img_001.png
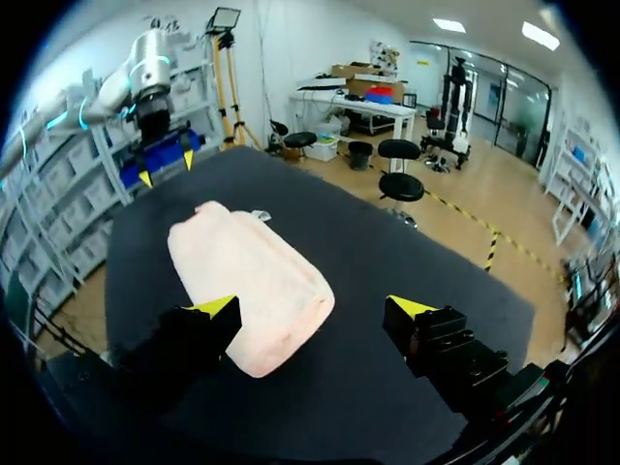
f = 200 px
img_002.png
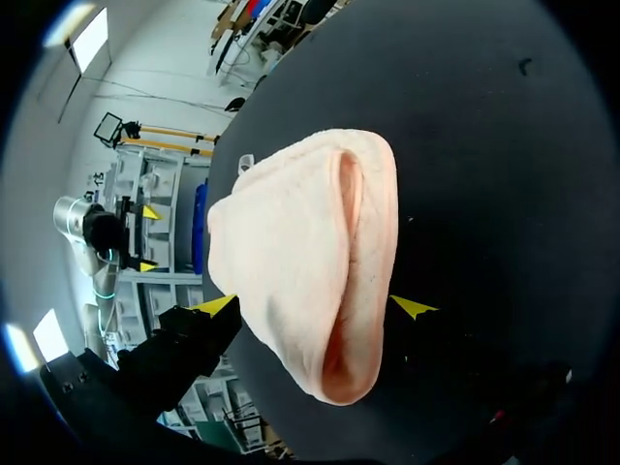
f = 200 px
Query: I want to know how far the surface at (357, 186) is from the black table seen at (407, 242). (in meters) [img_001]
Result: 1.447
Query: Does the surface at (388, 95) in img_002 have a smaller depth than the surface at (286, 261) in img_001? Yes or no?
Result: Yes
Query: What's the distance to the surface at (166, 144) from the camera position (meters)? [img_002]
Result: 1.446
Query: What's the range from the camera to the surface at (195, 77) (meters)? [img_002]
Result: 1.607
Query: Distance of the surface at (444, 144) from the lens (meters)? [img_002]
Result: 0.087
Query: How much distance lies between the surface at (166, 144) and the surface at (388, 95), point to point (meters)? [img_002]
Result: 2.120
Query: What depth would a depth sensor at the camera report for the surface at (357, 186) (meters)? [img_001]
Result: 1.738
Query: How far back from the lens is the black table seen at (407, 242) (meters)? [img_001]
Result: 0.365
